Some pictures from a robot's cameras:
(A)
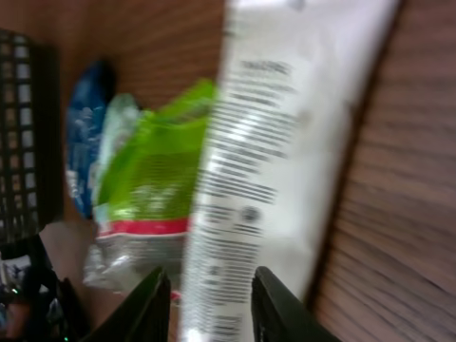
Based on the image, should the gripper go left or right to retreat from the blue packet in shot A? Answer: Right.
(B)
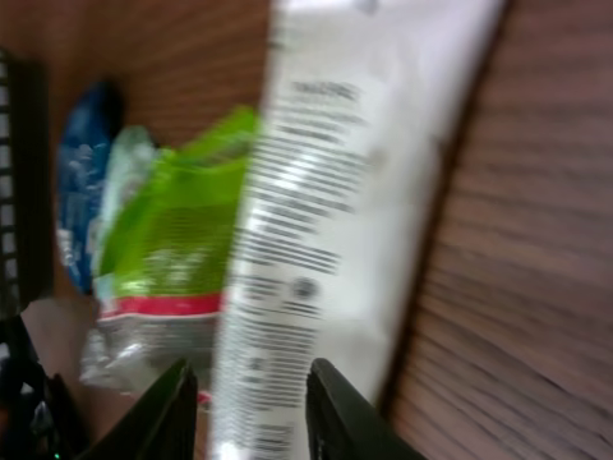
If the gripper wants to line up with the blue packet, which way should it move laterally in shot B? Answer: Left.
